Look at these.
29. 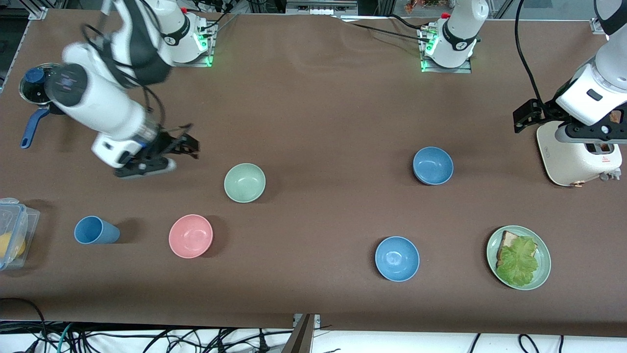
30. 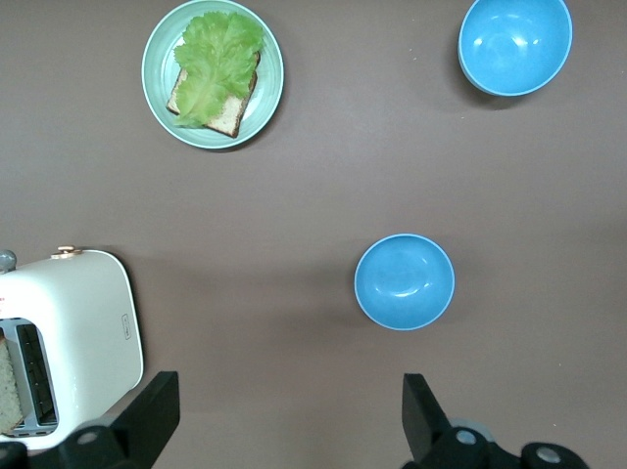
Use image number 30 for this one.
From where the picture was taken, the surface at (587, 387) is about 56.3 cm away.
